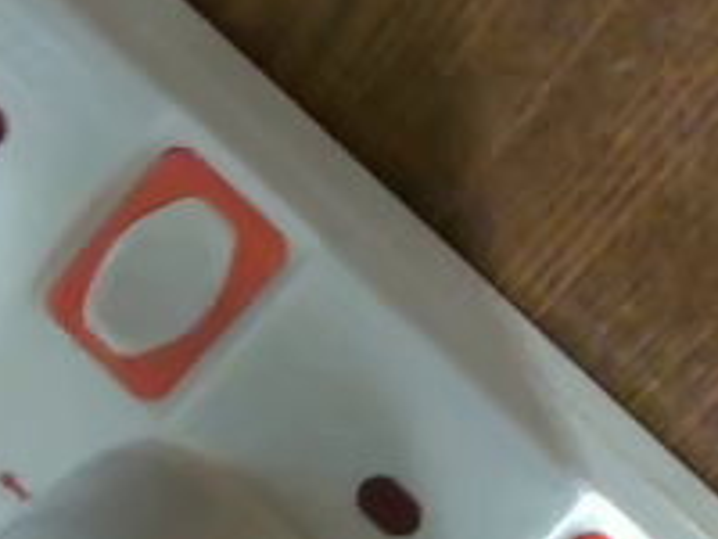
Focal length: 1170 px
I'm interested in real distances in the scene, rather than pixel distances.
(1) Give an estimate of the distance between point (339, 296) and point (55, 217).
Solution: About 0.030 m
(2) Please tell me the depth of point (152, 131) as seen from the camera.
Solution: About 0.117 m
(3) I'd like to know the distance between point (382, 220) and point (511, 192).
Solution: About 0.015 m
(4) Point (55, 217) is how far from the camera?
Solution: About 0.121 m
(5) Estimate the distance from the camera to point (382, 220).
Solution: About 0.123 m
(6) distance from camera to point (339, 296)?
Solution: About 0.114 m
(7) Tell me the distance from the viewpoint to point (403, 30).
Solution: About 0.127 m
(8) Please give distance of point (403, 30) from point (152, 131).
Solution: About 0.029 m
